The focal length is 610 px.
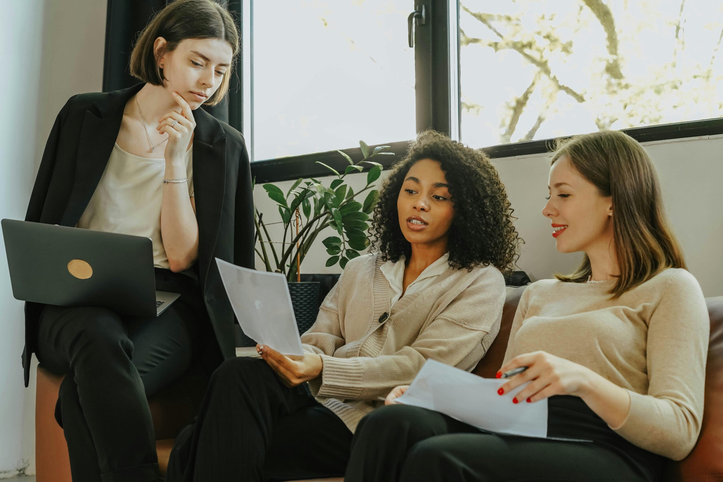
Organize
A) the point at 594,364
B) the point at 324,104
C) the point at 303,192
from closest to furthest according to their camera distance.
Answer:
the point at 594,364 → the point at 303,192 → the point at 324,104

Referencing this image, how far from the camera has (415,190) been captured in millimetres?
1552

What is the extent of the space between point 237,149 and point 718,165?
125 centimetres

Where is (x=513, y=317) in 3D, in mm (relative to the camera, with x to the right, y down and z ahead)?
(348, 175, 1407)

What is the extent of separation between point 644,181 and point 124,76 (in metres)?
2.22

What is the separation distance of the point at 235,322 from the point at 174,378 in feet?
0.82

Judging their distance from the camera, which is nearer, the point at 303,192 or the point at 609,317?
the point at 609,317

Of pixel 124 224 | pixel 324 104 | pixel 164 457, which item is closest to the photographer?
pixel 164 457

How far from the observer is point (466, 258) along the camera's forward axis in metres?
1.47

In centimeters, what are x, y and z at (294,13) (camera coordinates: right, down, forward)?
(-30, -102, 275)

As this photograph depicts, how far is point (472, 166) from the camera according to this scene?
60.8 inches

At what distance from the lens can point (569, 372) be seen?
0.91 m

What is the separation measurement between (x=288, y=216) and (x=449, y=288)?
0.78 metres

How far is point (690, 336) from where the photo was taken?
101cm

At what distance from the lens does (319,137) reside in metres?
2.58

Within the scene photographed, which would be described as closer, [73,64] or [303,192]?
[303,192]

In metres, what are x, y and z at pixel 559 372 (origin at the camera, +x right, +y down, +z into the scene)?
(0.29, 0.19, 0.90)

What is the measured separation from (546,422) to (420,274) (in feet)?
2.07

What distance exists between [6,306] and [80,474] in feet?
5.02

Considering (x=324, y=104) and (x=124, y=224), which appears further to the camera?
(x=324, y=104)

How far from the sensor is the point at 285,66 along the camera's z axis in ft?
9.09

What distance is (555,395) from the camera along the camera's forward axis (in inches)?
39.6

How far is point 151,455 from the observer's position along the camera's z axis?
4.11ft
